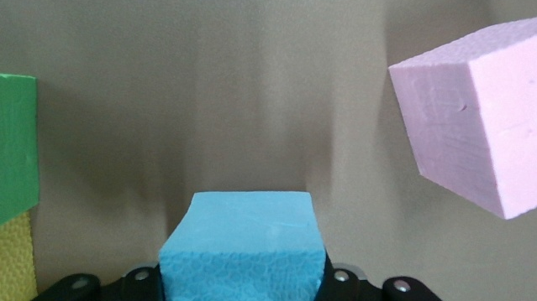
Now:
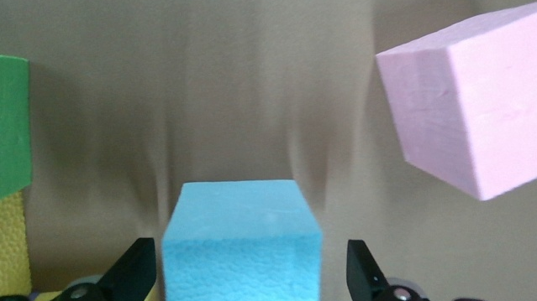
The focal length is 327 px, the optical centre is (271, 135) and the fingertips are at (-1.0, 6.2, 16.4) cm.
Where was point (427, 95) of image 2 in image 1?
[444, 110]
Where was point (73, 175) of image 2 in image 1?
[81, 193]
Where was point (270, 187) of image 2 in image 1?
[283, 200]
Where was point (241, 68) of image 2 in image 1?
[251, 82]
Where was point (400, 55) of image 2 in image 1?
[415, 68]
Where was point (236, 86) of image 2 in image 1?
[246, 101]
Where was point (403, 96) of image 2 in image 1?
[418, 109]
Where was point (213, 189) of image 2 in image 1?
[223, 199]
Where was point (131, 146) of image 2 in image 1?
[140, 161]
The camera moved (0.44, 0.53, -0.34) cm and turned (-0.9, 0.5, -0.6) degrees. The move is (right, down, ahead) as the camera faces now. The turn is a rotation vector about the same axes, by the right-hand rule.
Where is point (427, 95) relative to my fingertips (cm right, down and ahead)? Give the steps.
Match in image 1: (444, 110)
Lens distortion: small
Without the rotation = (444, 110) rotated by (0.9, -0.5, 0.6) degrees = (441, 107)
Shift in x = 441 - 427 = 14 px
Pixels from centre = 441 - 271 = 170 px
Depth = (focal length * move right - pixels from centre * move ahead) / shift = (327 * 0.44 - 170 * (-0.34)) / 14 = (143.88 - (-57.8)) / 14 = 201.68 / 14 = 14.4 cm
Right of the camera = (x - centre x) * depth / focal length = (427 - 271) * 14.4 / 327 = 6.9 cm
Down from the camera = (y - centre y) * depth / focal length = (95 - 135) * 14.4 / 327 = -1.8 cm
Offset = (right, down, depth) - fingertips = (6.9, -1.8, 14.4) - (-1.0, 6.2, 16.4) = (7.9, -8.0, -2.0) cm
Would the fingertips close on that exact spot? no
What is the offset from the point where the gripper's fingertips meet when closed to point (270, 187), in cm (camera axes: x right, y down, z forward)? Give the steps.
Match in image 1: (283, 200)
Lens distortion: small
Without the rotation = (283, 200) rotated by (0.9, -0.5, 0.6) degrees = (279, 195)
Shift in x = 279 - 270 = 9 px, too small to triangulate
Depth by eye: about 16.4 cm
Right of the camera = (x - centre x) * depth / focal length = (270 - 271) * 16.4 / 327 = -0.1 cm
Down from the camera = (y - centre y) * depth / focal length = (187 - 135) * 16.4 / 327 = 2.6 cm
Offset = (right, down, depth) - fingertips = (-0.1, 2.6, 16.4) - (-1.0, 6.2, 16.4) = (0.9, -3.6, 0.0) cm
Would the fingertips close on that exact spot? no
